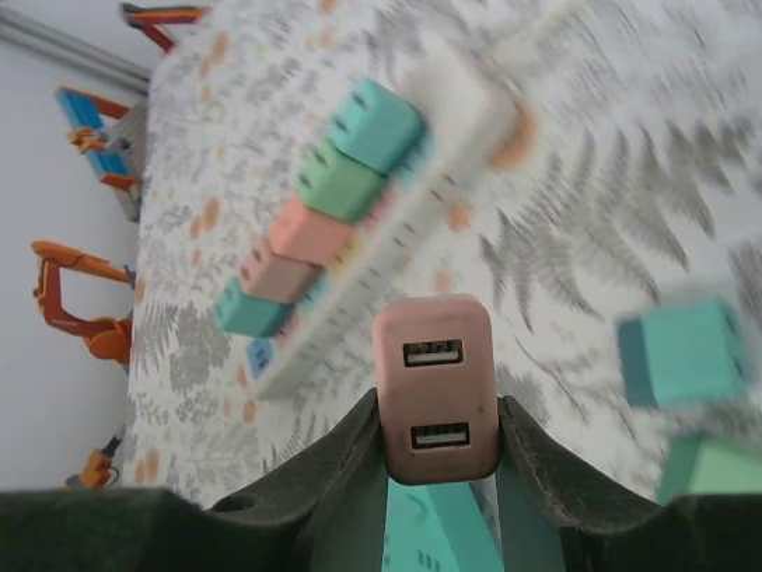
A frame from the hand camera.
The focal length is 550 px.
### Is the width of the pink plug smaller than 10 mm? (Y/N)
N

### To put the strip at the pink plug, which way in the frame must it move? Answer with up or down.
down

### To end up at the pink plug, does the strip have to move farther from the camera or closer to it?
closer

